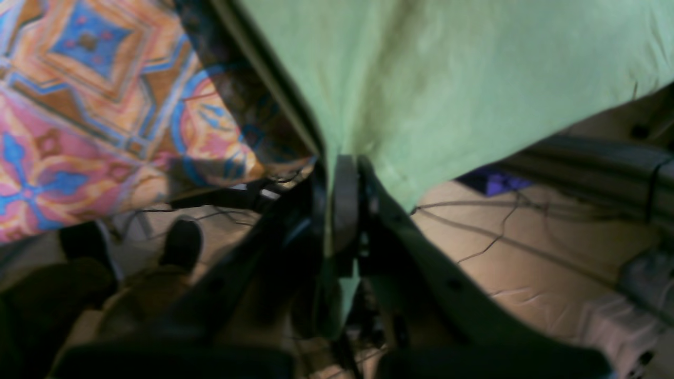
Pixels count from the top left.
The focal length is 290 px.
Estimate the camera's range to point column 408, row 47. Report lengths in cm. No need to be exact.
16 cm
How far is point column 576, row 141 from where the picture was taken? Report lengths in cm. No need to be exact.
35 cm
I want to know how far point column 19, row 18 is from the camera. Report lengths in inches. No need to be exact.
5 in
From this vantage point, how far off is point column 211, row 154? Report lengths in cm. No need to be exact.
17 cm
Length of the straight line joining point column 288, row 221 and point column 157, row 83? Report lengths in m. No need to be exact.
0.13 m
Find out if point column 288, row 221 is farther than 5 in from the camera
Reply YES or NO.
NO
